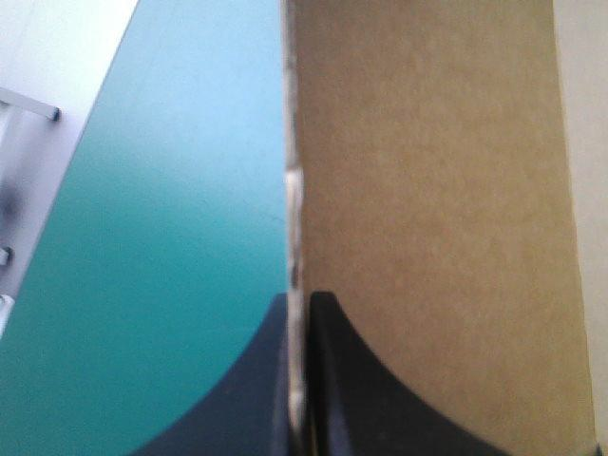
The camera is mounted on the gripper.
Q: Give me the depth of the spot at (228, 299). Give it in centimetres.
A: 38.6 cm
Q: Q: distance between the spot at (219, 335) and the spot at (70, 243)? Give it in centimetres.
A: 20.3 cm
Q: How much distance separates the camera from the spot at (230, 20)? Give it in centimetres.
A: 43.3 cm
